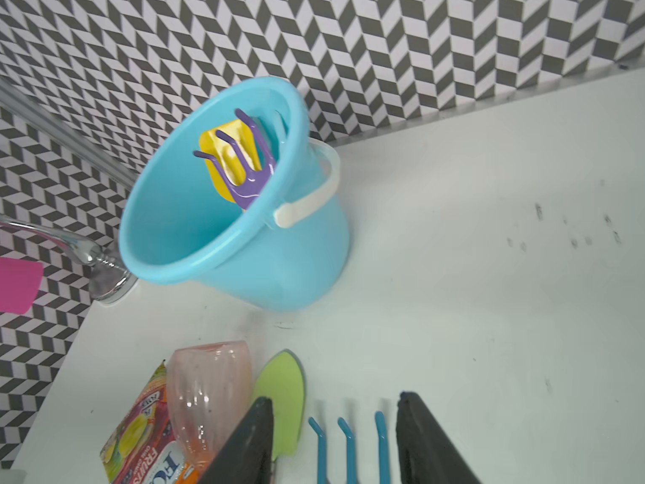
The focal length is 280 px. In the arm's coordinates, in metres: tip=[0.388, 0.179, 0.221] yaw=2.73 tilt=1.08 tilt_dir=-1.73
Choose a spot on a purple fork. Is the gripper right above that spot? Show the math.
Purple fork: pixel (247, 190)
Where the gripper would land: (413, 421)
Error right in the picture ≈ -0.133 m
Error up in the picture ≈ 0.215 m
Picture right, in the arm's axes = (cos(yaw), sin(yaw)) = (cos(2.73), sin(2.73)) = (-0.916, 0.400)
Picture up, in the arm's axes = (-sin(yaw), cos(yaw)) = (-0.400, -0.916)
Move = error right × picture right + error up × picture up = -0.133 × (-0.916, 0.400) + 0.215 × (-0.400, -0.916) = (0.036, -0.250) m
New position = tip + move = (0.388, 0.179) + (0.036, -0.250) = (0.424, -0.071) m
Distance to move = √(0.036² + (-0.250)²) = 0.253 m
Lined up (within 0.02 m)? 0.253 ≥ 0.02, so no
